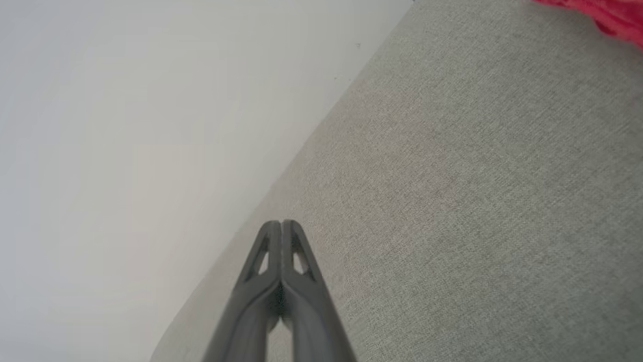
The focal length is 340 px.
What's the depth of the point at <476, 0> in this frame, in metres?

0.271 metres

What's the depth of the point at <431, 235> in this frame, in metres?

0.199 metres

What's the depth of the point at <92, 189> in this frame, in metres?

0.564 metres

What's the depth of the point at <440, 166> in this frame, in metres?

0.217 metres

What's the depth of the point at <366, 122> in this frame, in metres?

0.319 metres

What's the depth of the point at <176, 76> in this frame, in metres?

0.557 metres

